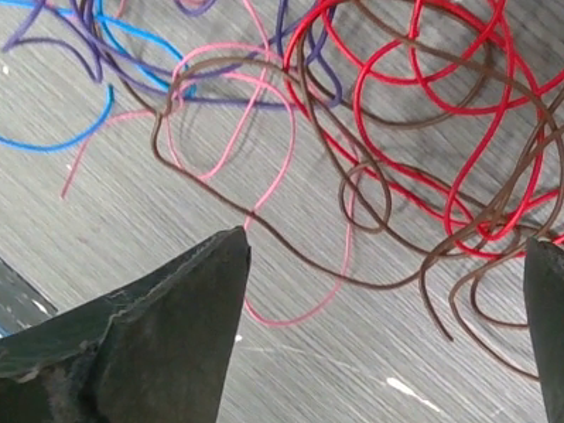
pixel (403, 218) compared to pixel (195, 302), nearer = Pixel (195, 302)
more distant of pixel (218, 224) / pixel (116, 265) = Pixel (116, 265)
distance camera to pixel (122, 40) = 24.7cm
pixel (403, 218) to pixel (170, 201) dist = 11.0cm
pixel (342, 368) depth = 27.4cm
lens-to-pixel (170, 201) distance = 27.8cm
